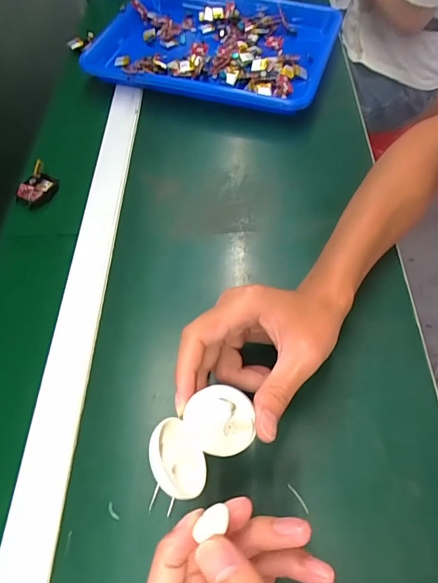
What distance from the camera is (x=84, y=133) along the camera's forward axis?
537 millimetres

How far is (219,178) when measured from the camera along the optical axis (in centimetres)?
45.1

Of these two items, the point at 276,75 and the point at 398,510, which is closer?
the point at 398,510

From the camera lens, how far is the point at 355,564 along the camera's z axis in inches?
10.80

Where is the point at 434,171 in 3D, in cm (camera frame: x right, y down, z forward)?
(20.6, -11.5, 35.8)

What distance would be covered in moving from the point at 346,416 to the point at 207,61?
0.51 m

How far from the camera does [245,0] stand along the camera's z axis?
608 mm

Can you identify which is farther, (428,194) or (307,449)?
(428,194)

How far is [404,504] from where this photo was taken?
28.5 cm

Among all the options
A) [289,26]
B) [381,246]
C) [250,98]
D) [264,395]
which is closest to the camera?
[264,395]

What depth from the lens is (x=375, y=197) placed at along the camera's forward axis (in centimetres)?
35.7

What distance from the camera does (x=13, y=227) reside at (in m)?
0.43

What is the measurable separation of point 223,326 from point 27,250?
28.9cm

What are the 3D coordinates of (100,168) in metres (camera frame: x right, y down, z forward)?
(-0.187, -0.197, 0.608)

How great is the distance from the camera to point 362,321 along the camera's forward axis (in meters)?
0.34

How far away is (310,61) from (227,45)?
121 millimetres

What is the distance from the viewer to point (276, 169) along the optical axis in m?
0.47

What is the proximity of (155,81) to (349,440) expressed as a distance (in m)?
0.49

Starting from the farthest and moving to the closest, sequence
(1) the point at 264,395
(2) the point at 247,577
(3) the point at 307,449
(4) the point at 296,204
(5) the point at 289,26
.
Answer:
1. (5) the point at 289,26
2. (4) the point at 296,204
3. (3) the point at 307,449
4. (1) the point at 264,395
5. (2) the point at 247,577

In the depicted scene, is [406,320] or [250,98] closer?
[406,320]

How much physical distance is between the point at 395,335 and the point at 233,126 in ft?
1.14

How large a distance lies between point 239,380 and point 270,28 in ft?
1.81

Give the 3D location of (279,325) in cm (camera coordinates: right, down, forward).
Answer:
(4.1, 2.3, 25.7)
